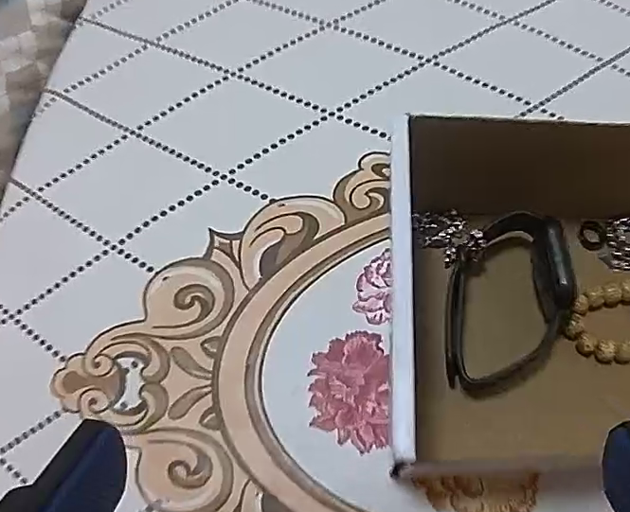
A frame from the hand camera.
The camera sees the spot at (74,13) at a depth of 37 centimeters.
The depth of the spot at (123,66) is 31 centimeters.
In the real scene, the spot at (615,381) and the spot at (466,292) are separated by 7 centimeters, point to point.
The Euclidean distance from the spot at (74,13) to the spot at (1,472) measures 31 centimeters.
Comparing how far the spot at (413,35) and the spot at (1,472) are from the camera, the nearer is the spot at (1,472).
